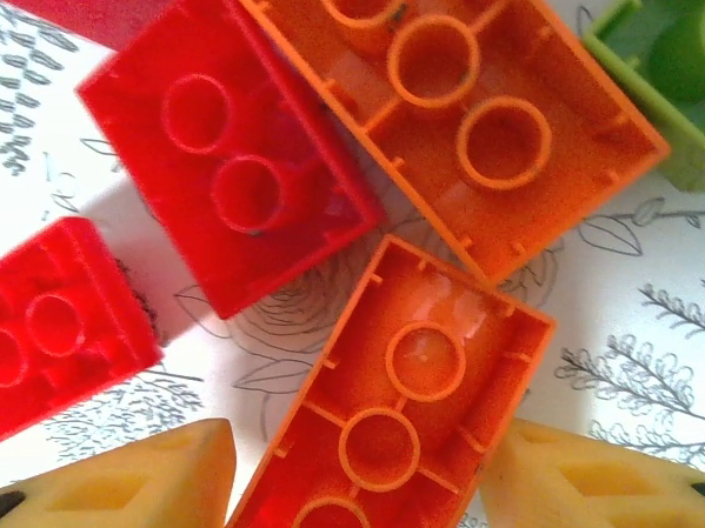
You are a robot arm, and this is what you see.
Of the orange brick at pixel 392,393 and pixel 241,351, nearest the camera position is the orange brick at pixel 392,393.
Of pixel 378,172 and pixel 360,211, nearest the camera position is pixel 360,211.
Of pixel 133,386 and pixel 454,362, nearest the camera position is pixel 454,362.
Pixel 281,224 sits 79 mm from the camera.
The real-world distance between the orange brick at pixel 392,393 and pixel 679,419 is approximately 58 mm.
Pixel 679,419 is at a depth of 88 mm.
